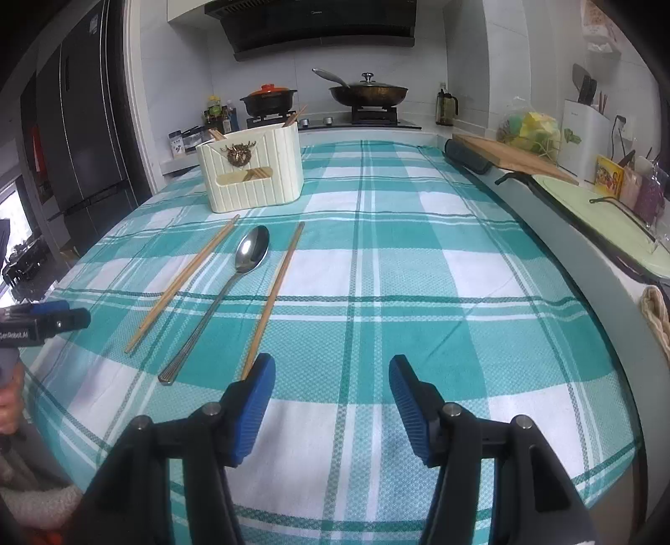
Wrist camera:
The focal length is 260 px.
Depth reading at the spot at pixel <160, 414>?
13.8 cm
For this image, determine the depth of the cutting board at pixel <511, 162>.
32.4 cm
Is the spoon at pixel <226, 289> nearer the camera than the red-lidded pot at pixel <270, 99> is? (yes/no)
yes
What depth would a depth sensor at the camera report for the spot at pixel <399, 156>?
59.4 cm
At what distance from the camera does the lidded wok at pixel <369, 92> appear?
71.8 cm
